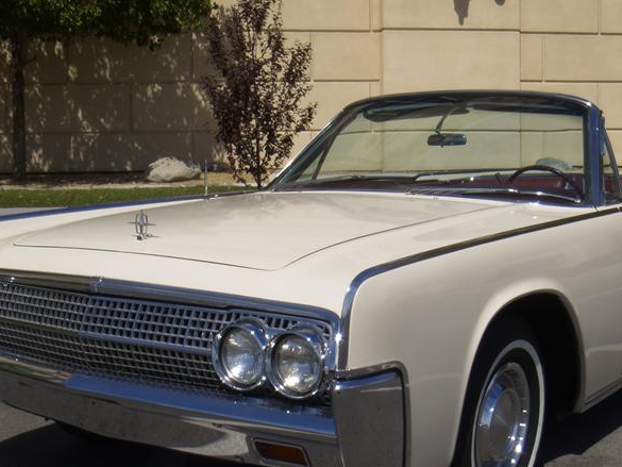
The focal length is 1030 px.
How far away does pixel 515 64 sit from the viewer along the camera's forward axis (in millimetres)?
17151

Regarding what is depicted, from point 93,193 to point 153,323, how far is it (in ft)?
40.6

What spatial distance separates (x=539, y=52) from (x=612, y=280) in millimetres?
14534

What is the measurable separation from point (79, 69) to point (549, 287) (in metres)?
15.8

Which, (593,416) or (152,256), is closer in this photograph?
(152,256)

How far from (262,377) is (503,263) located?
36.6 inches

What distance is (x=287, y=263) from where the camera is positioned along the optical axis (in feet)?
10.2

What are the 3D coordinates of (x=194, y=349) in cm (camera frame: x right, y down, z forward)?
(-35, 34, 308)

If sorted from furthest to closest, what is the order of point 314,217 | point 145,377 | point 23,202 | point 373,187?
1. point 23,202
2. point 373,187
3. point 314,217
4. point 145,377

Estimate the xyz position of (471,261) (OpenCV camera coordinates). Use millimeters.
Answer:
(509, 88, 3223)

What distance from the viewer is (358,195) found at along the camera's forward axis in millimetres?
4448

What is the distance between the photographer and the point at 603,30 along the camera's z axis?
1797 centimetres

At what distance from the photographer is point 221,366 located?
3015 millimetres

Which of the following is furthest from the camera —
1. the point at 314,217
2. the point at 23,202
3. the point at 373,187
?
the point at 23,202

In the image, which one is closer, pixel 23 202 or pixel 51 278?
pixel 51 278

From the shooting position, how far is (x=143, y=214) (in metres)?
3.92

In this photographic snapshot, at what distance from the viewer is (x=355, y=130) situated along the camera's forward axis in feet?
16.6

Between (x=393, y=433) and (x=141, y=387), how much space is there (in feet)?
2.81

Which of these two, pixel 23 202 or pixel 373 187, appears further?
pixel 23 202

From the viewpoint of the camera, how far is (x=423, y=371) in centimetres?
293

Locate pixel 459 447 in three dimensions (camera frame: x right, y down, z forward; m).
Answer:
(0.48, 0.68, 3.25)

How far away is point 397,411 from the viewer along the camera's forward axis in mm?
2817

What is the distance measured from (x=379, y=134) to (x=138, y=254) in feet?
6.20
